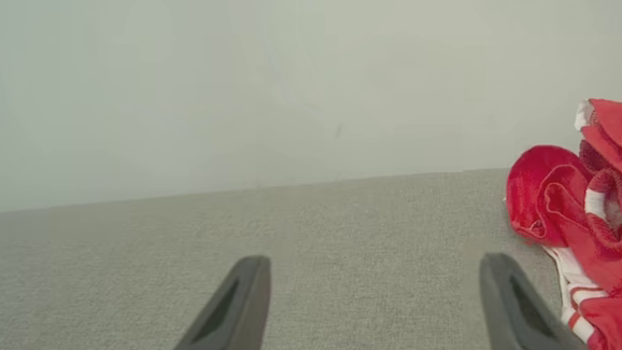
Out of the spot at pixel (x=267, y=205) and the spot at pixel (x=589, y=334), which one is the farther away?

The spot at pixel (x=267, y=205).

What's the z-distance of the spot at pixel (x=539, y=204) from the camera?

321 mm.

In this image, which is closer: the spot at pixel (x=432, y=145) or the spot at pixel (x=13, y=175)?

The spot at pixel (x=432, y=145).

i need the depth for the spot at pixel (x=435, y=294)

297 mm.

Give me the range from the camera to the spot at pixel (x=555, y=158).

340 mm.

